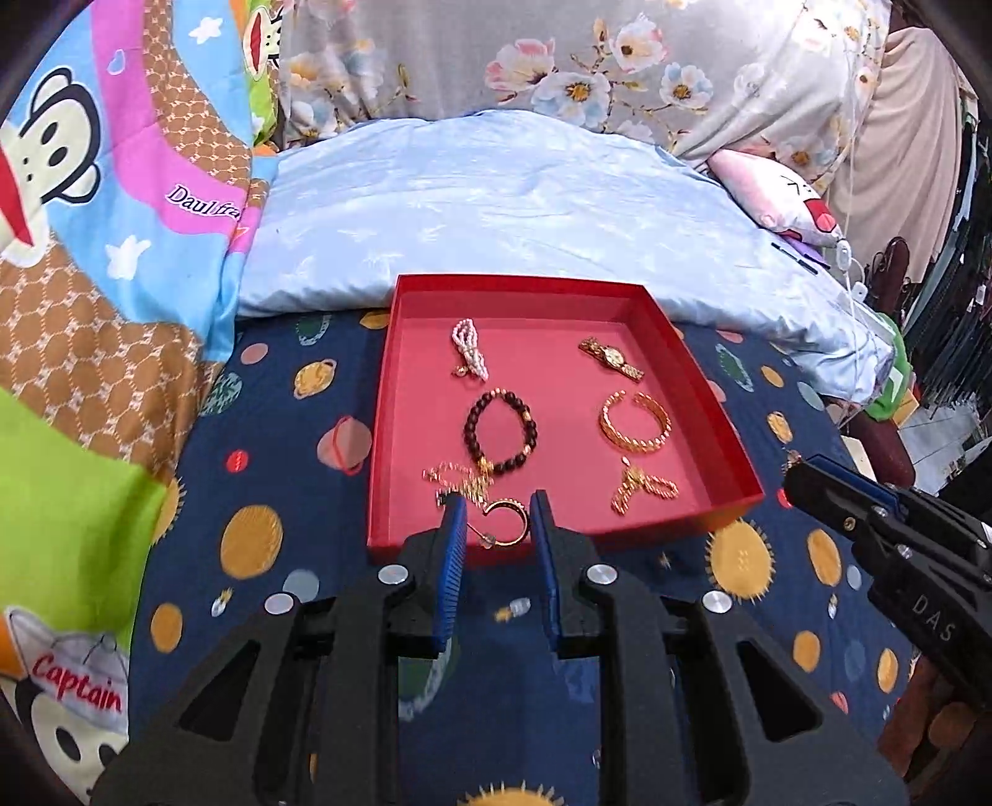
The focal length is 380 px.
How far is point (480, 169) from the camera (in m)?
0.599
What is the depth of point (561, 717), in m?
0.153
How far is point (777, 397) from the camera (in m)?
0.347
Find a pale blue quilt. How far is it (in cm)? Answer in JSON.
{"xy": [527, 211], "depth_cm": 47.5}
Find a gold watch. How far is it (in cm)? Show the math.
Position in the image: (611, 358)
Edges: (580, 342), (643, 374)
Size in pixels = √((643 - 580)² + (374 - 342)²) = 71 px
Physical size ≈ 6.5 cm
Distance = focal length × physical size / size in pixels = 380 × 6.5 / 71 = 34.8 cm
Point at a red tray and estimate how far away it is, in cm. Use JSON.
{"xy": [701, 388], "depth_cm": 27.2}
